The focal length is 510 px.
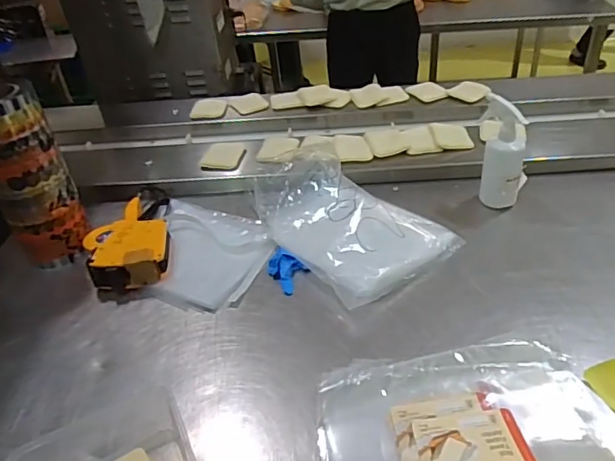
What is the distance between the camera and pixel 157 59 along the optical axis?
4.610 ft

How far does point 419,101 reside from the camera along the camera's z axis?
1302 millimetres

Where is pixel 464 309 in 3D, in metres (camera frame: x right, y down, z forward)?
(0.252, 0.126, 0.821)

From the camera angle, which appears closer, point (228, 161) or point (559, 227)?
point (559, 227)

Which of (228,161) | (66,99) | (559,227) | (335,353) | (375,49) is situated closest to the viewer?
(335,353)

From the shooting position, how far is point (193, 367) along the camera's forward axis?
77.0 cm

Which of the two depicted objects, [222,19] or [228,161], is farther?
[222,19]

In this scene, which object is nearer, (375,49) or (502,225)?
(502,225)

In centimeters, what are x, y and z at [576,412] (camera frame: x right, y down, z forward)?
(34.4, 23.3, 65.4)

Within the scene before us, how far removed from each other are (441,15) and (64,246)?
1860 millimetres

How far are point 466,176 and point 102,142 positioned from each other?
0.91m

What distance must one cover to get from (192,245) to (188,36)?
691 mm

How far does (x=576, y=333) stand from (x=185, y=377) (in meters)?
0.58

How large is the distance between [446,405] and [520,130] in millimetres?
523

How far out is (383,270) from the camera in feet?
2.78

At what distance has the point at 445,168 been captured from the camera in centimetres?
112.5

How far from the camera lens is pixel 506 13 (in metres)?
2.21

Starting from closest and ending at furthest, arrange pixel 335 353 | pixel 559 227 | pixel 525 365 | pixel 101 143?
pixel 525 365, pixel 335 353, pixel 559 227, pixel 101 143

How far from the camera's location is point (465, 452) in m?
0.62

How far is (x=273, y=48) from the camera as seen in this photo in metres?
2.01

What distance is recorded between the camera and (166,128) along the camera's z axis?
1.33 metres

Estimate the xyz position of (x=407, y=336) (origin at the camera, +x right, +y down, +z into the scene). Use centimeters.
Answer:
(15.4, 16.3, 79.5)

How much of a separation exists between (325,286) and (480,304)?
0.25 metres
